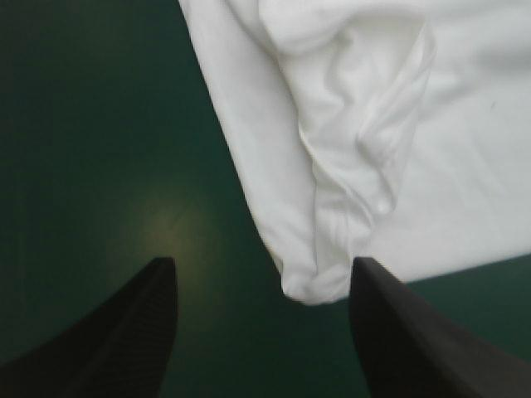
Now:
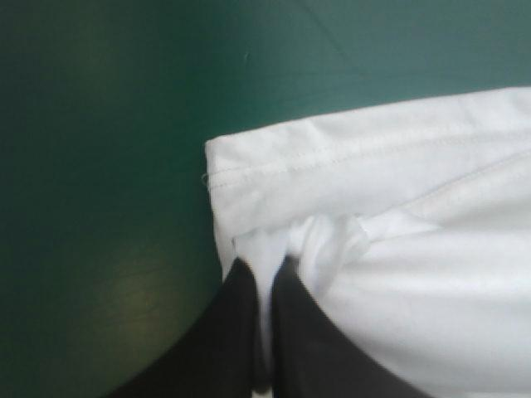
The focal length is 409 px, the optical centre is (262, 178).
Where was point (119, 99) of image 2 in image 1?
out of view
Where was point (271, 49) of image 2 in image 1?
out of view
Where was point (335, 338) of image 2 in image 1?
on the gripper
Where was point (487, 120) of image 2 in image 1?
out of view
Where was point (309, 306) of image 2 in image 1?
on the gripper
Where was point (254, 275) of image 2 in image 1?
on the gripper
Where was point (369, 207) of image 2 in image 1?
out of view
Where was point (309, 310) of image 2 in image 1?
on the gripper
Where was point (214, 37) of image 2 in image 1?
out of view
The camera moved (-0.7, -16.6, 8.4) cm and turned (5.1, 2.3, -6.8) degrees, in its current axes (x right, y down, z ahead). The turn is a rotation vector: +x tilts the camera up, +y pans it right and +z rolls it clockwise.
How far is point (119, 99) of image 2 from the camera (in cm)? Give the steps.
Match in image 1: out of view, so can't triangulate
Estimated depth ≈ 20.3 cm
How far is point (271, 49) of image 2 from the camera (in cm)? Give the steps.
Match in image 1: out of view, so can't triangulate
Estimated depth ≈ 19.6 cm
